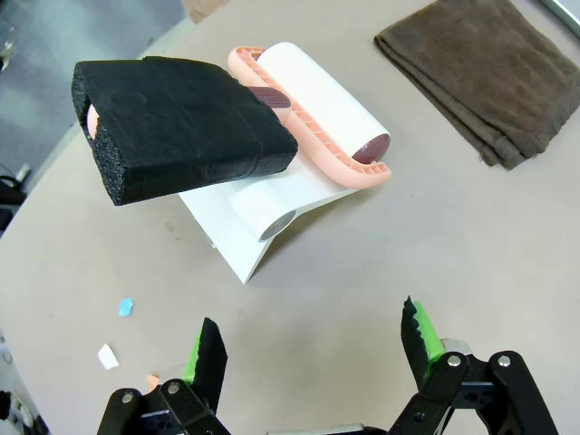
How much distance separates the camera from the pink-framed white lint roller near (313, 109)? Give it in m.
0.185
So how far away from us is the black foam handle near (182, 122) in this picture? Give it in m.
0.113
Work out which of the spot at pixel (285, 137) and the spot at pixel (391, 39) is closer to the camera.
spot at pixel (285, 137)
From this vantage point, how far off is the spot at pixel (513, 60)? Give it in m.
0.227
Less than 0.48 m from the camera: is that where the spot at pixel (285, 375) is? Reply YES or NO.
YES.
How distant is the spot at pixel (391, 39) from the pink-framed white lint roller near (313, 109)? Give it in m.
0.137
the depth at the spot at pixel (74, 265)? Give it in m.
0.274
